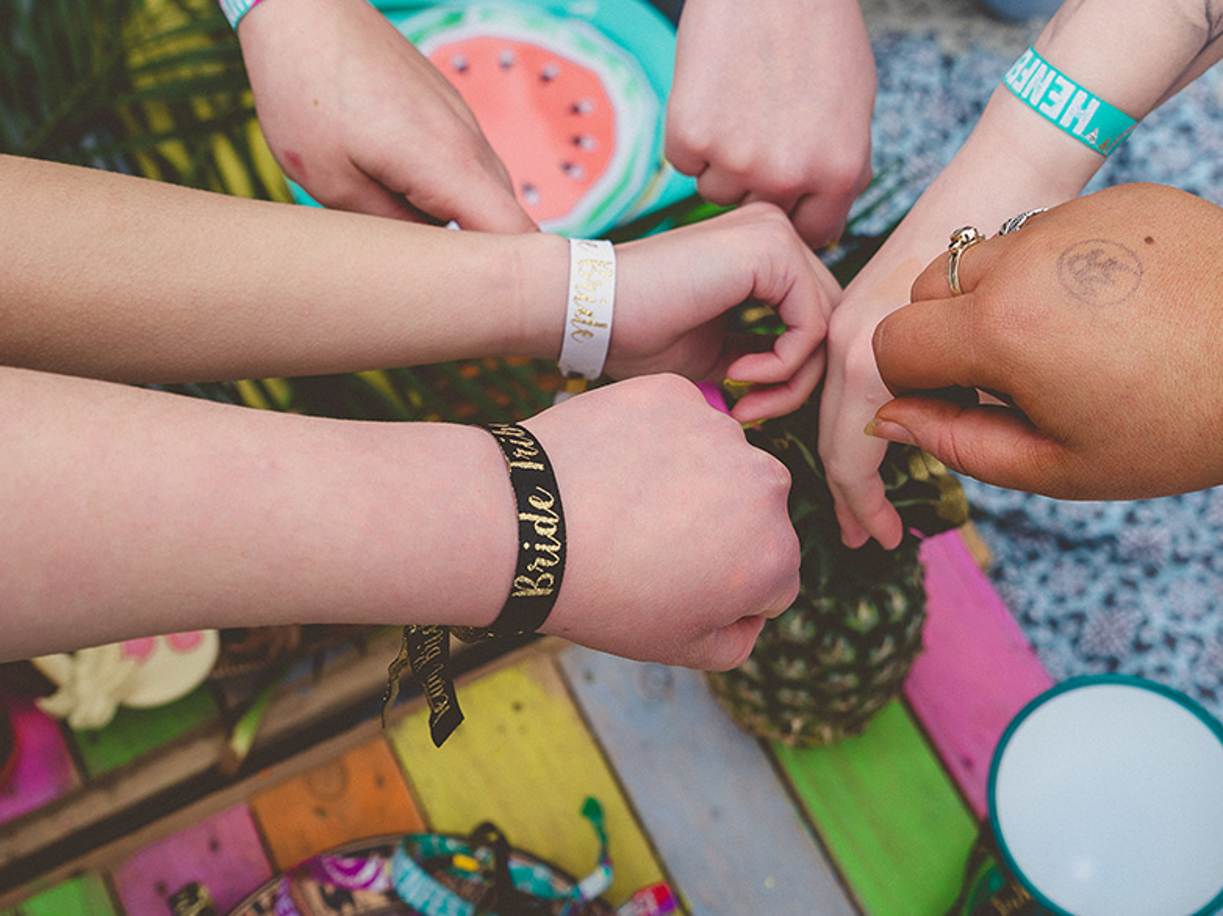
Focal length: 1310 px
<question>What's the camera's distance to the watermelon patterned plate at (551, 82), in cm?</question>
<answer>69.1 centimeters</answer>
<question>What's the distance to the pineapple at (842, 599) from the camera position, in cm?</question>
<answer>50.6 centimeters</answer>
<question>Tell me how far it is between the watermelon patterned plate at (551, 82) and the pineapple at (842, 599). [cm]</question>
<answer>32.8 centimeters</answer>
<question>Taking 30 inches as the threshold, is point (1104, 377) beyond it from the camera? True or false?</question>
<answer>false</answer>
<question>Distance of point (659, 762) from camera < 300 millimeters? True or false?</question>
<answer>false</answer>
